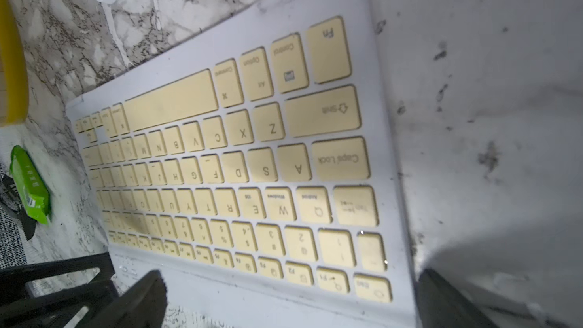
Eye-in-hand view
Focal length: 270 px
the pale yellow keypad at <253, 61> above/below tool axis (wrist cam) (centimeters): 7 up
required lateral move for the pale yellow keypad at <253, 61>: left
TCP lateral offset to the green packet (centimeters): 29 left
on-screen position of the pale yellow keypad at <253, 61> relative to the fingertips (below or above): above
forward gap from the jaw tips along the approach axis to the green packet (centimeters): 17
